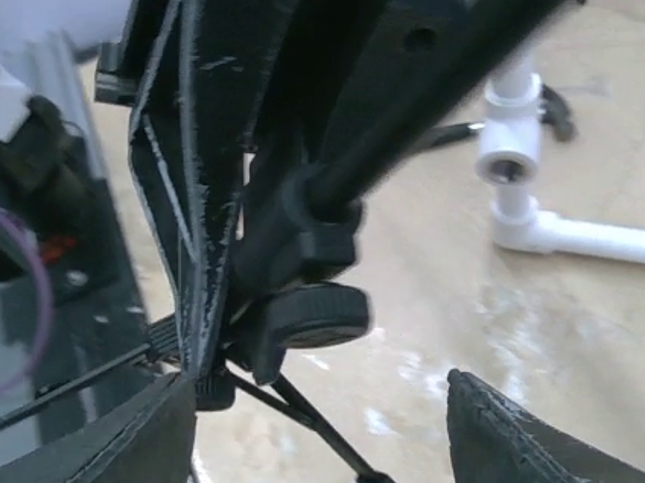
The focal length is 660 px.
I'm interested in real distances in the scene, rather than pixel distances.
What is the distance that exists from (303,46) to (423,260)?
399 millimetres

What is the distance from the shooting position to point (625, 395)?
0.46 m

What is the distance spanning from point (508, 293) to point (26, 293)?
0.43 meters

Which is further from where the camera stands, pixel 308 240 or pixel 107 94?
pixel 107 94

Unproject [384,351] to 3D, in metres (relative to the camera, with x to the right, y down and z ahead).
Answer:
(0.048, 0.086, 0.513)

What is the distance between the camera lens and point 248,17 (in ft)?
0.46

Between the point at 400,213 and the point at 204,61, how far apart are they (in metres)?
0.44

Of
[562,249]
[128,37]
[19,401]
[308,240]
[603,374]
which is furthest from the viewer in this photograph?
[19,401]

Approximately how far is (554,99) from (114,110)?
0.46m

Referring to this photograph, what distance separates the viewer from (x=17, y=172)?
1.754ft

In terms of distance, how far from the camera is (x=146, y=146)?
0.672ft

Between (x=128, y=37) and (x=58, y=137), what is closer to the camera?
(x=128, y=37)

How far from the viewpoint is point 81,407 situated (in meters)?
0.54

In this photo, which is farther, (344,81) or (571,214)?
(571,214)

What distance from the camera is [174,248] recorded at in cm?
20.1

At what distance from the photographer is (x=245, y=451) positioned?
494mm

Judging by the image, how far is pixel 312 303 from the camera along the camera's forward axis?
135 mm

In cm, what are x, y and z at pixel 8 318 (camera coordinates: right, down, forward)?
(-28.7, 7.1, 60.2)

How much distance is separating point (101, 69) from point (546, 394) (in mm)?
387

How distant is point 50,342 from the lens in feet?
1.90

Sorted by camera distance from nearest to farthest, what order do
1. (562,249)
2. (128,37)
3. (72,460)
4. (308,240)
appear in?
(72,460)
(308,240)
(128,37)
(562,249)

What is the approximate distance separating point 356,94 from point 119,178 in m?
0.56

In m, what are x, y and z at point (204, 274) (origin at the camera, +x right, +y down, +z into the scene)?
(-0.031, 0.009, 0.176)
